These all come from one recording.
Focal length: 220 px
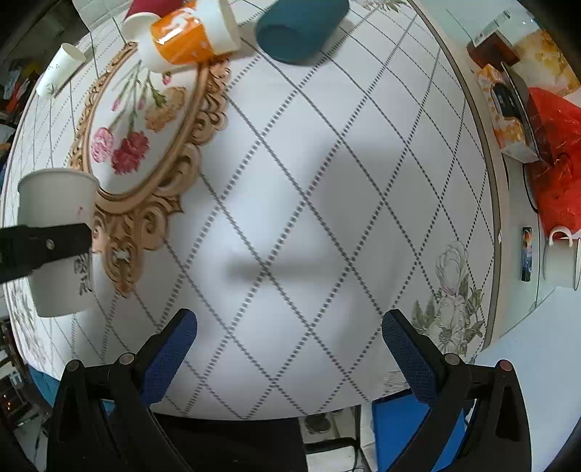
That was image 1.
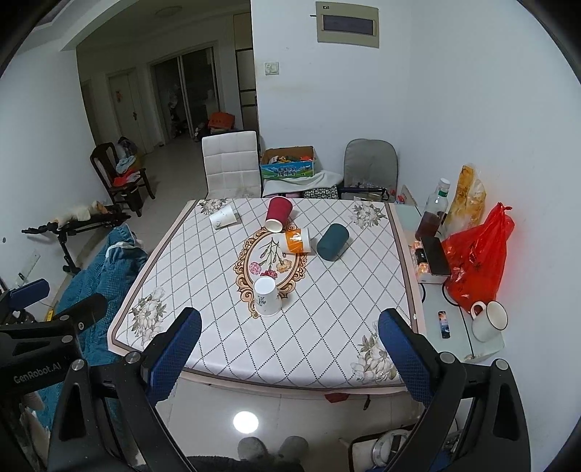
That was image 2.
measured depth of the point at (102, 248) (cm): 110.8
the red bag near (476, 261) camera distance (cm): 50.5
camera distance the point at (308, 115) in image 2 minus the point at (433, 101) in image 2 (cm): 55.2
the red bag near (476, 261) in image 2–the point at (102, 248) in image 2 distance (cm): 193.8
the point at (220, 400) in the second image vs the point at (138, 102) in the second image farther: point at (138, 102) in the second image
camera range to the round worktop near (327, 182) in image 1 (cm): 17.2
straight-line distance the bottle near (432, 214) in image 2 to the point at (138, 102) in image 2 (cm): 544.4
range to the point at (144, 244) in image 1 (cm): 16.9
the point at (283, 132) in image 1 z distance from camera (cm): 16.9
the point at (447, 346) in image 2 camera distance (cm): 49.0
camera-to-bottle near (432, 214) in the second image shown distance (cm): 70.5
